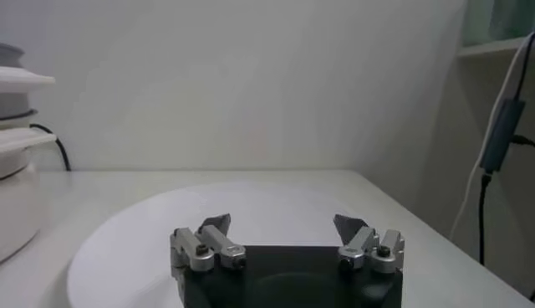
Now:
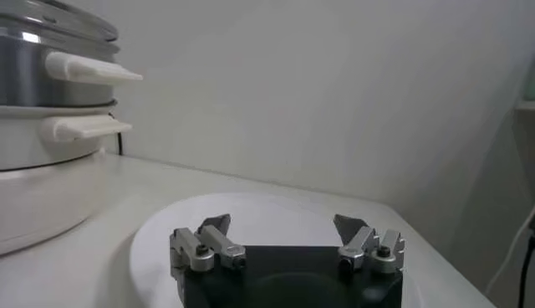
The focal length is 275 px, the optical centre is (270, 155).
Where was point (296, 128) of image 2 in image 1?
[250, 110]
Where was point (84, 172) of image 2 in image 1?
[6, 196]
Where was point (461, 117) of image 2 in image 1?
[409, 73]
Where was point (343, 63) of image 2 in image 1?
[285, 35]
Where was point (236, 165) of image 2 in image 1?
[196, 158]
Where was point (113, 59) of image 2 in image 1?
[18, 65]
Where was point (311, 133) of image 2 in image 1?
[266, 112]
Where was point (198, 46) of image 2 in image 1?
[129, 38]
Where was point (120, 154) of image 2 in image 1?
[67, 170]
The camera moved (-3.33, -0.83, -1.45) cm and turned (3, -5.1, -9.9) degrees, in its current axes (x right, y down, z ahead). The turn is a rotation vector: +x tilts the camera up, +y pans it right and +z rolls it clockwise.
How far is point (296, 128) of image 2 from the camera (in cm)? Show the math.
Match in image 1: (250, 110)
Lens distortion: small
Corrected for the turn = (250, 110) rotated by (-3, 5.1, 9.9) degrees = (281, 124)
Shift in x = 281 - 296 = -15 px
Pixels from centre = 281 - 270 = 11 px
Depth = (focal length * move right - pixels from centre * move ahead) / shift = (275 * (-3.33) - 11 * (-1.45)) / (-15) = (-915.75 - (-15.95)) / (-15) = -899.8 / (-15) = 60.0 cm
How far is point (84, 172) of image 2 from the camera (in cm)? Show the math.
Match in image 1: (6, 196)
Lens distortion: small
Corrected for the turn = (6, 196) rotated by (-3, 5.1, 9.9) degrees = (44, 166)
Shift in x = 44 - 84 = -40 px
Pixels from centre = 44 - 270 = -226 px
Depth = (focal length * move right - pixels from centre * move ahead) / shift = (275 * (-3.33) - (-226) * (-1.45)) / (-40) = (-915.75 - 327.7) / (-40) = -1243.45 / (-40) = 31.1 cm
